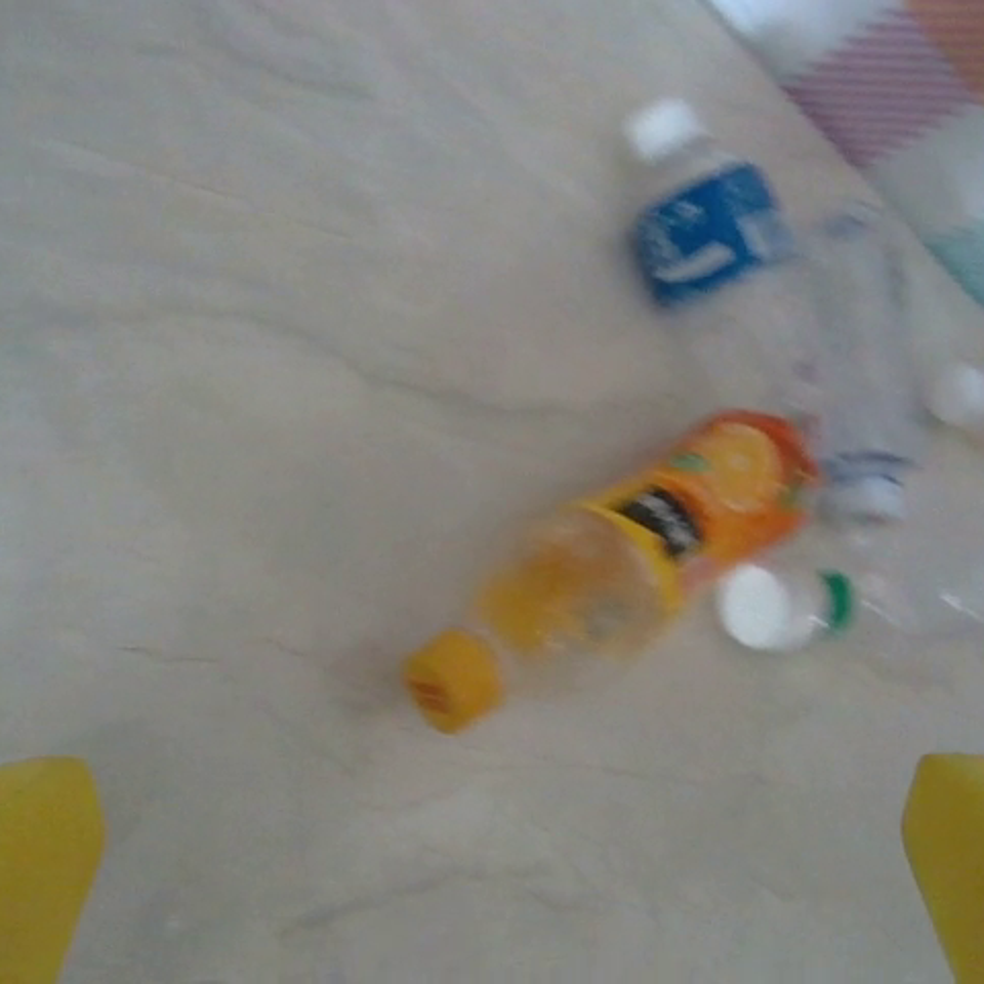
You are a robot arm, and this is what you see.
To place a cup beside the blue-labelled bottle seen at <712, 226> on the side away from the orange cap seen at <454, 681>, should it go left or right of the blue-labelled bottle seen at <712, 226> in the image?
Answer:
right
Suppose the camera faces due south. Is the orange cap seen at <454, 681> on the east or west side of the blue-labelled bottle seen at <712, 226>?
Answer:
east
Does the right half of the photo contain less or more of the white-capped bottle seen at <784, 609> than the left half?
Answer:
more
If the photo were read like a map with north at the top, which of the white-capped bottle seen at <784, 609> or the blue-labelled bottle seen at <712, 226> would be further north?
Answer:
the blue-labelled bottle
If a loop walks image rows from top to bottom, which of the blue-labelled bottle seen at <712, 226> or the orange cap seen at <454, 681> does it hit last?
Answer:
the orange cap
